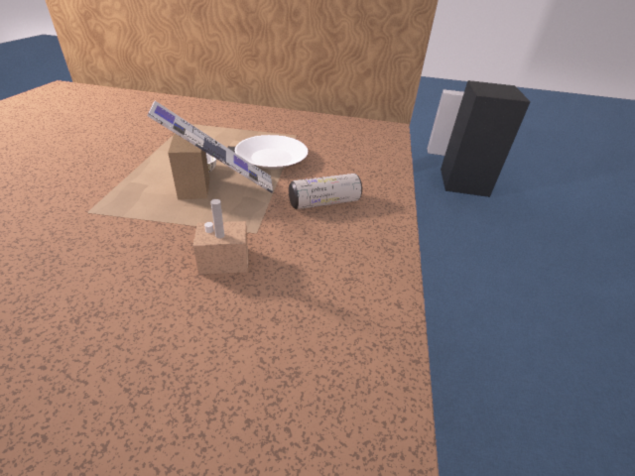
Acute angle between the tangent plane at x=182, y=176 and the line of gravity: 0 deg
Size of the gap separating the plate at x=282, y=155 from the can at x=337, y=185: 9.5 centimetres
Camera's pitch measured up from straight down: 52 deg
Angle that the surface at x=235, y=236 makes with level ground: 0 deg
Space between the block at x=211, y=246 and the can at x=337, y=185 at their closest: 12.6 centimetres
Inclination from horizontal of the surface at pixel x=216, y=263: 90 deg
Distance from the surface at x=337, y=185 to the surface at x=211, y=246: 27.0 centimetres
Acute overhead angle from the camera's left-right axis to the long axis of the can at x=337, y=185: 20 deg
